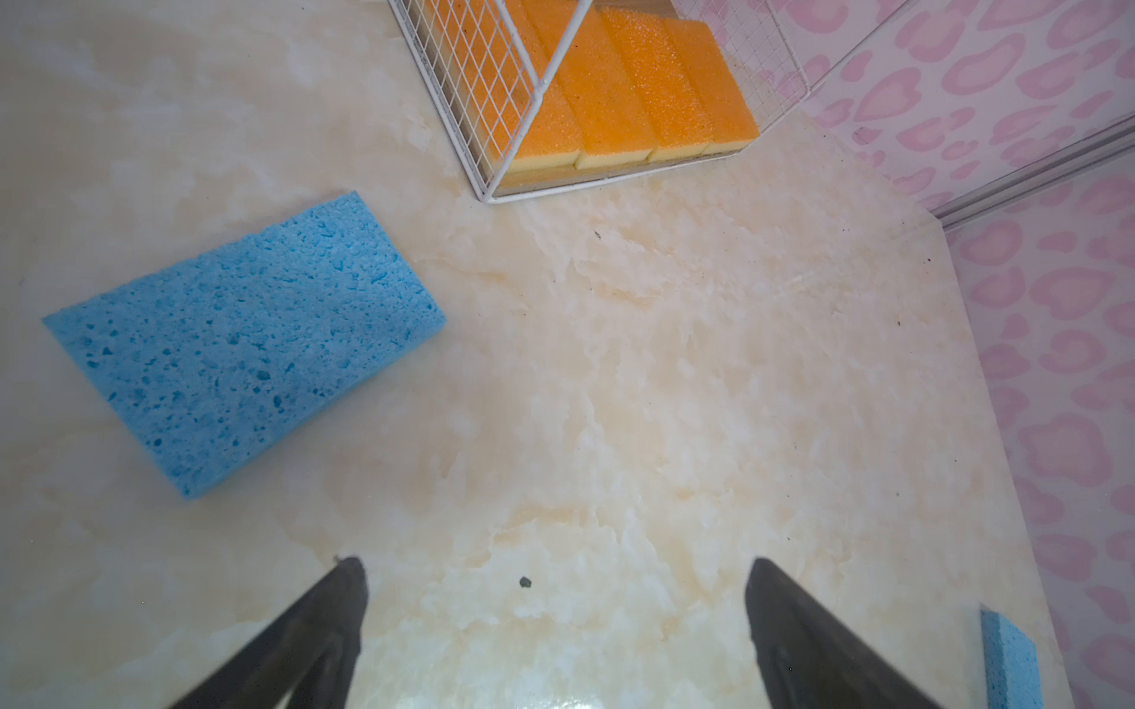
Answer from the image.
If you listed the objects in the order a Hebrew reader scans a line, which comes last, the blue sponge @ 214,350 or the orange sponge @ 695,45?
the blue sponge

If the items were numbered upward starting from the bottom of the picture, which of the orange sponge @ 695,45 or the blue sponge @ 214,350 gets the smaller number?
the blue sponge

In a mirror-image copy of the picture, is the blue sponge @ 214,350 farther left than the orange sponge @ 695,45?
no

